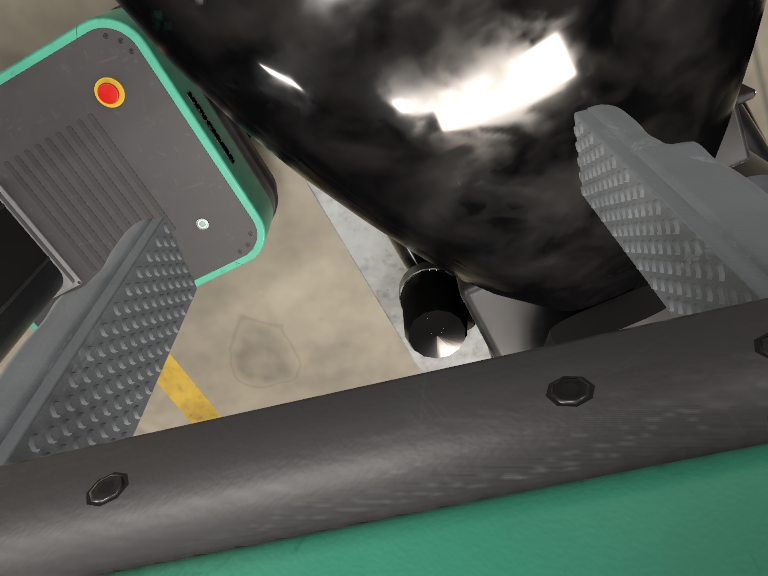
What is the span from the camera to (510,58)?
309 millimetres

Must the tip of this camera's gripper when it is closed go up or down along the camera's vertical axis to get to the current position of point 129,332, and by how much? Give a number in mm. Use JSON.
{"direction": "down", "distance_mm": 32}

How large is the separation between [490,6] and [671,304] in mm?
204

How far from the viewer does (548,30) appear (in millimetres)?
302

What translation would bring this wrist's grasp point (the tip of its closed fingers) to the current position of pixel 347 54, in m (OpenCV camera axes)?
(-0.014, -0.082, 0.118)

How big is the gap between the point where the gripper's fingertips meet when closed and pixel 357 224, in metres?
1.095

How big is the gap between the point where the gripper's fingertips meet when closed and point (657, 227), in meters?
0.080

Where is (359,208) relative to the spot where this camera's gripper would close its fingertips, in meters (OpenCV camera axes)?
(-0.012, -0.024, 0.215)

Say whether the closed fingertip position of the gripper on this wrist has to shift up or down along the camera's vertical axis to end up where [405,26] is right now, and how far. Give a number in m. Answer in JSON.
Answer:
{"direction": "up", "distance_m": 0.091}

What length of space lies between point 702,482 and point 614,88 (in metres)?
0.312

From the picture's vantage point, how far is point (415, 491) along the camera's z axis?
0.204 ft

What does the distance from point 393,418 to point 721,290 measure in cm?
6.1

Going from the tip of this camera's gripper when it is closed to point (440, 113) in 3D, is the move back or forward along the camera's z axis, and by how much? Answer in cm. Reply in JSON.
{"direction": "forward", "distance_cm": 14.2}

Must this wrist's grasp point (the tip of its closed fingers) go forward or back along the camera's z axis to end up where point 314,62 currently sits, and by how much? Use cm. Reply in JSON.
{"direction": "forward", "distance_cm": 12.2}

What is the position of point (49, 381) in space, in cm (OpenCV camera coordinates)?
(-6.0, 1.7, 12.1)

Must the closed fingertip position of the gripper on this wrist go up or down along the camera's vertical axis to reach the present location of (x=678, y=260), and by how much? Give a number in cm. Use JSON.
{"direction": "down", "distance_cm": 1.8}

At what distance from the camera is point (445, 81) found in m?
0.313

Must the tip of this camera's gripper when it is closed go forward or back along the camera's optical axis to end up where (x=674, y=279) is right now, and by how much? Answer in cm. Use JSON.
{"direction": "back", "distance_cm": 6.0}

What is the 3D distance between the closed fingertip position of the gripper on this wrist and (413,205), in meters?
0.199

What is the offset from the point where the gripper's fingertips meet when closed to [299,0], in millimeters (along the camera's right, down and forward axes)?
(-33, -99, 101)
